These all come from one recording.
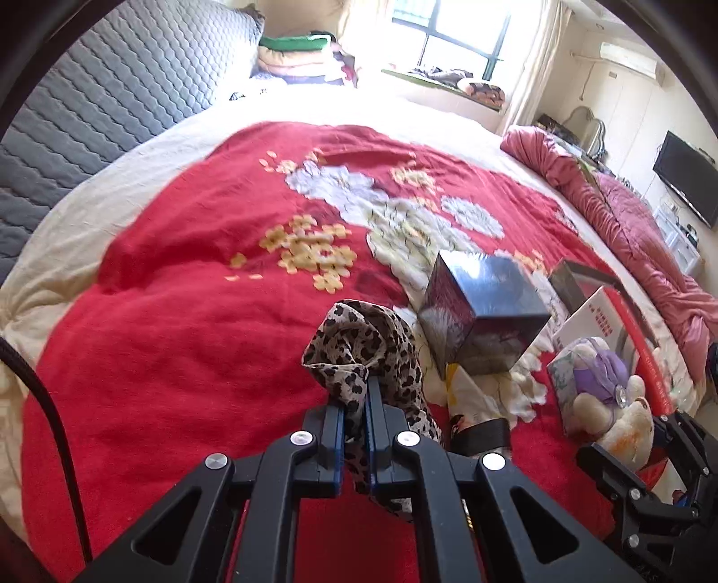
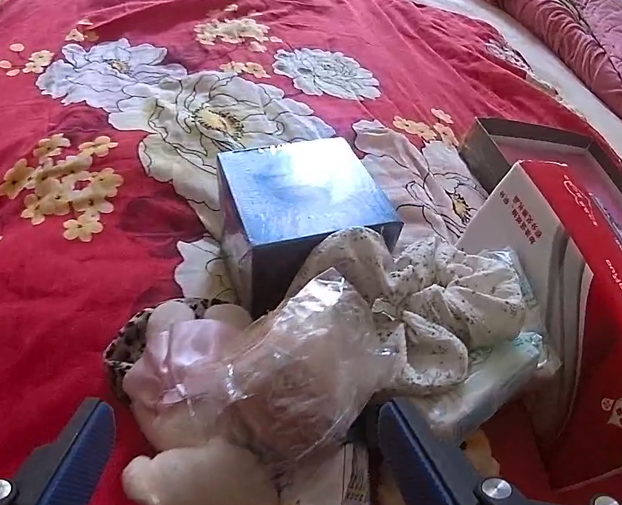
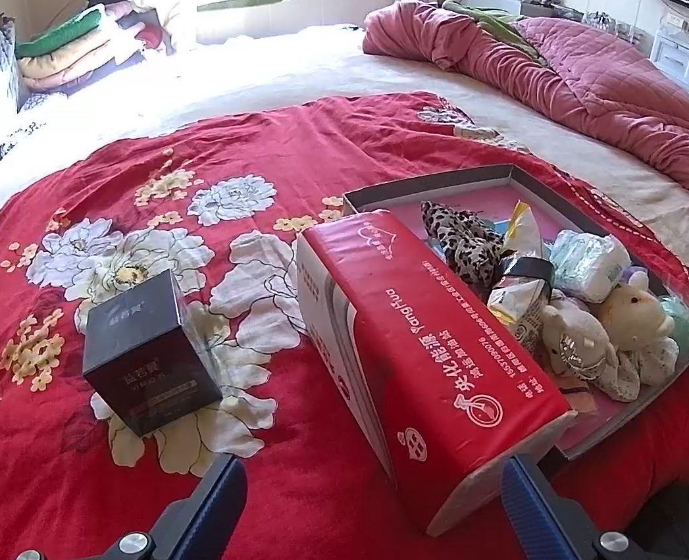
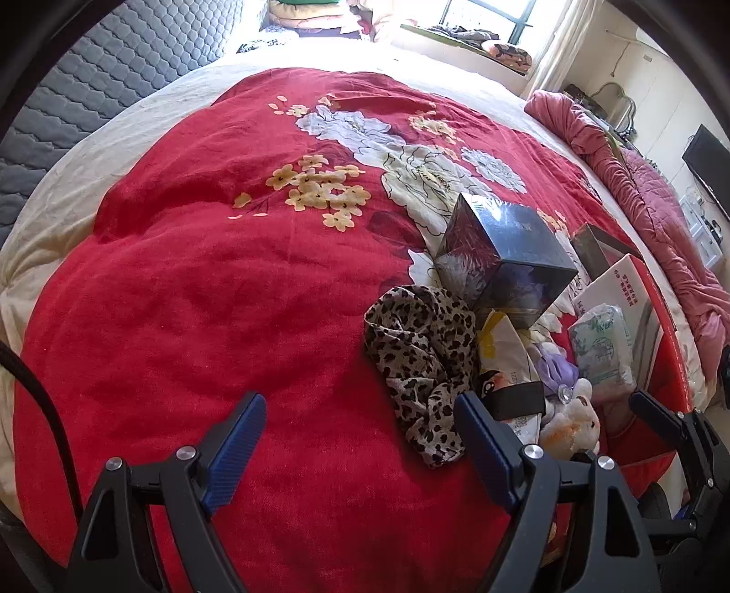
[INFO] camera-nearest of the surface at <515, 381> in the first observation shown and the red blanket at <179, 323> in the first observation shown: the red blanket at <179, 323> in the first observation shown
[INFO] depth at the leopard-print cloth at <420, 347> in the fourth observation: 153 mm
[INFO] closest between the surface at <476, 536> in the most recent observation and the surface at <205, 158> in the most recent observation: the surface at <476, 536> in the most recent observation
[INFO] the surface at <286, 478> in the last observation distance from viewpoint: 117 mm
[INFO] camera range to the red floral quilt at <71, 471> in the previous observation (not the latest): 213 mm
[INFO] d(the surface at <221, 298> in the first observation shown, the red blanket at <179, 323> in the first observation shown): 38 mm
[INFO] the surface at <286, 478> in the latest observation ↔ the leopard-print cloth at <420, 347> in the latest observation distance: 100 mm
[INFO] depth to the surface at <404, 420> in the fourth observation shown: 141 mm
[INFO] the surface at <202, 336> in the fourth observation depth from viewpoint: 140 mm
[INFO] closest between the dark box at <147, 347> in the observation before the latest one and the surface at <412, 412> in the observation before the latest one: the surface at <412, 412> in the observation before the latest one
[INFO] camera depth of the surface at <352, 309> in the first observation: 120 mm
